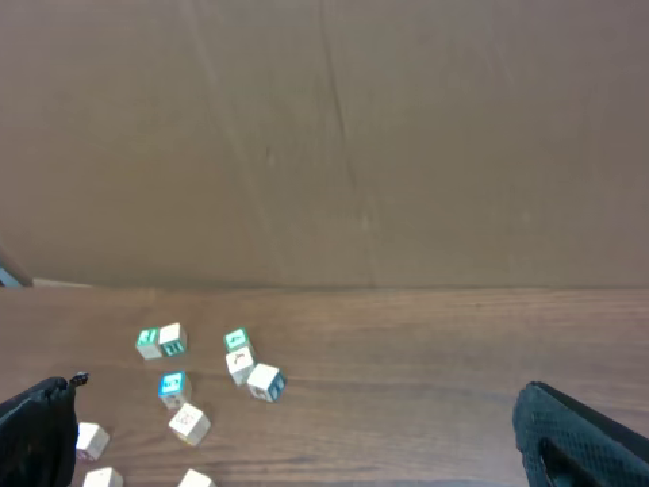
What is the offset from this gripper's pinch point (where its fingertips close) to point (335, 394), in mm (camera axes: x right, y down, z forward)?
(17, 142, 420)

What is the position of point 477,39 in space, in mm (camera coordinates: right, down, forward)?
(141, -188, 408)

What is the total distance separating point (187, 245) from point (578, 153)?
54.2 cm

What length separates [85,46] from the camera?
51.7 centimetres

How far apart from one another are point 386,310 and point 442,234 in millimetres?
129

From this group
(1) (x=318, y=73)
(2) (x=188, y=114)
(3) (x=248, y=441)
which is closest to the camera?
(1) (x=318, y=73)

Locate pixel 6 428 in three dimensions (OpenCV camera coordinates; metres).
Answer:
(-0.053, 0.031, 0.070)

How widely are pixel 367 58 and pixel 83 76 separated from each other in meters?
0.368

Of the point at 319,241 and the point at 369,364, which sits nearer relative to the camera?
the point at 369,364

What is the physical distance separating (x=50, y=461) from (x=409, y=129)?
1.487 feet

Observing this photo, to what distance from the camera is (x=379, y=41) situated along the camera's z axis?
42.7 centimetres

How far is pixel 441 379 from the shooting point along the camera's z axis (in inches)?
19.73

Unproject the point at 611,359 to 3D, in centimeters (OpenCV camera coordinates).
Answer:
(30.4, 12.3, 47.5)

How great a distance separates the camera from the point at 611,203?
18.93 inches

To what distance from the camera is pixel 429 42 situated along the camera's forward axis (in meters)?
0.418

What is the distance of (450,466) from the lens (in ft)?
1.394

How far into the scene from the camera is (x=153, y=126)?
56.3 cm

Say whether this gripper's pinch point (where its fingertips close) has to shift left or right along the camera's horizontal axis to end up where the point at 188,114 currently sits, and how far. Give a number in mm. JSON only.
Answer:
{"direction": "left", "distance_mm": 164}

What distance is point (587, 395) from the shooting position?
0.450m

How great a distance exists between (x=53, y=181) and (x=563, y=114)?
2.387ft

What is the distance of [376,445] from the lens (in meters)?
0.456

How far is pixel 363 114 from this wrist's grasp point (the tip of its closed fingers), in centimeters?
42.4

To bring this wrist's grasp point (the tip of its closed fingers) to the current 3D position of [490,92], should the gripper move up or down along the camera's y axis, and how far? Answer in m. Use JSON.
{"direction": "up", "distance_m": 0.182}

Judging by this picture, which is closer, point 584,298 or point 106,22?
point 106,22

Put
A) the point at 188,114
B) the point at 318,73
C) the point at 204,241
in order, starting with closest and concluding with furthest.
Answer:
the point at 318,73 < the point at 188,114 < the point at 204,241

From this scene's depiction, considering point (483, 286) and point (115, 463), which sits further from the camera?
point (483, 286)

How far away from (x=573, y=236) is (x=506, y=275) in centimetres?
9.3
